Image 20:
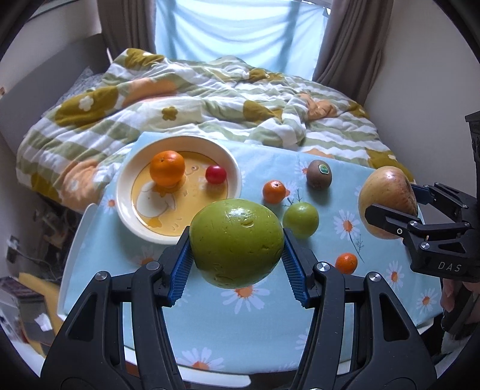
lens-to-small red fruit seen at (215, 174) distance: 283 mm
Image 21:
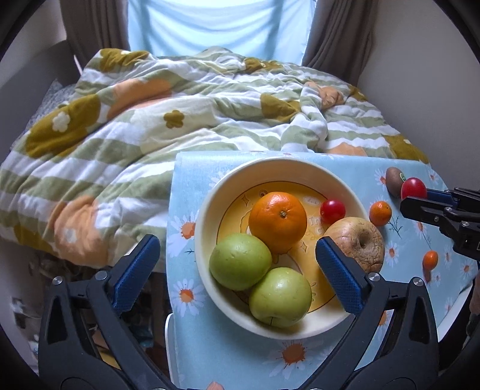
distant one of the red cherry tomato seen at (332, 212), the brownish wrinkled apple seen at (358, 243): the red cherry tomato
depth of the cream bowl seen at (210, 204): 180 mm
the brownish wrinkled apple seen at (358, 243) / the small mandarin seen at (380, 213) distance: 115 mm
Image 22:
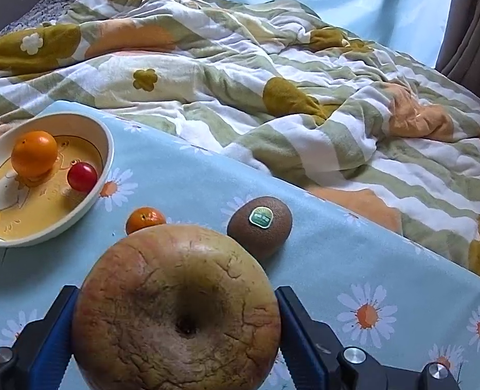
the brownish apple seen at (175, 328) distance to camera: 85 mm
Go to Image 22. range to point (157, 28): 807 mm
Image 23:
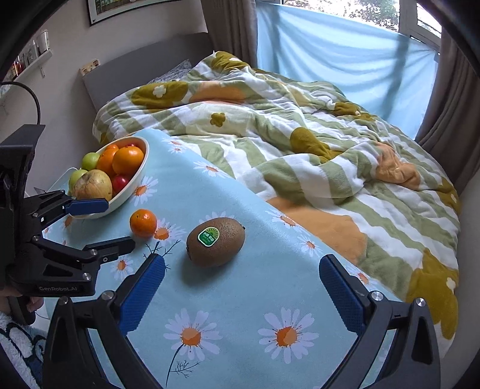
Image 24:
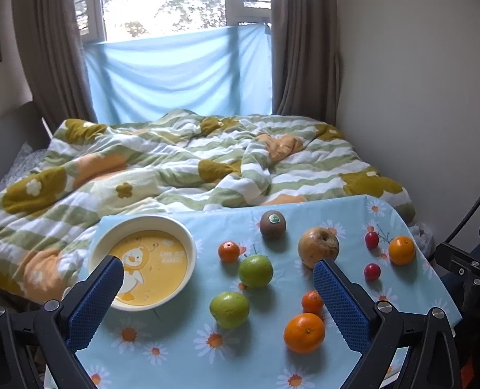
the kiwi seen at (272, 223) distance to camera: 406 mm
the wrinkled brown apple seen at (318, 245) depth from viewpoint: 334 mm
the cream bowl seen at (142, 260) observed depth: 368 mm
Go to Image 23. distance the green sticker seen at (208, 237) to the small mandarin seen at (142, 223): 92 mm
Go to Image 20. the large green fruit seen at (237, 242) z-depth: 85 mm
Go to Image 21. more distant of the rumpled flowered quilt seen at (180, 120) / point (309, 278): the rumpled flowered quilt seen at (180, 120)
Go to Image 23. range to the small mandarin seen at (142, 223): 203 mm
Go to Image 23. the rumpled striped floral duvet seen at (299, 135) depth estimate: 544 mm
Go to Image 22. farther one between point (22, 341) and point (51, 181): point (51, 181)
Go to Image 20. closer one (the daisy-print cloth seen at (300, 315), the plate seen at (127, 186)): the daisy-print cloth
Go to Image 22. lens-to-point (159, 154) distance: 357 mm
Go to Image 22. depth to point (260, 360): 87 mm
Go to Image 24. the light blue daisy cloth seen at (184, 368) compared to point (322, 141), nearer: the light blue daisy cloth seen at (184, 368)
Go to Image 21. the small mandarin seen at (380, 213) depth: 202 mm
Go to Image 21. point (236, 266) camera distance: 129 mm
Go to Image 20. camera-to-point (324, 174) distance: 300 mm
